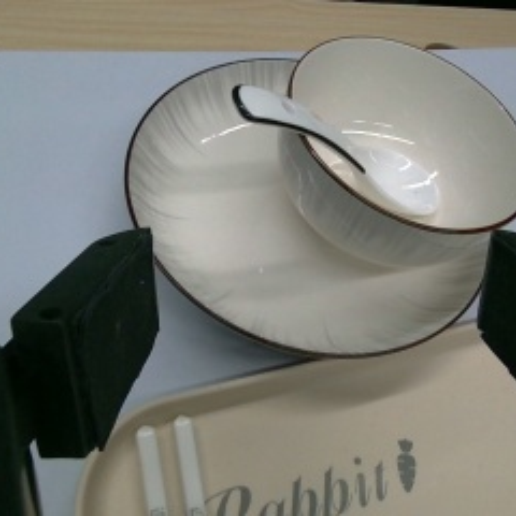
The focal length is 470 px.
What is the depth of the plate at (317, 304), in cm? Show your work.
Real span ≈ 16.8 cm
Edge pixels: (158, 99), (411, 344)
Apparent span = √((411 − 158)² + (344 − 99)²) = 352 px
Distance = focal length × real span ÷ apparent span = 470 × 16.8 ÷ 352 = 22.4 cm
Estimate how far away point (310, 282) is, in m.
0.226
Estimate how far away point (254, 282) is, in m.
0.218
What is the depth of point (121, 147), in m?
0.254
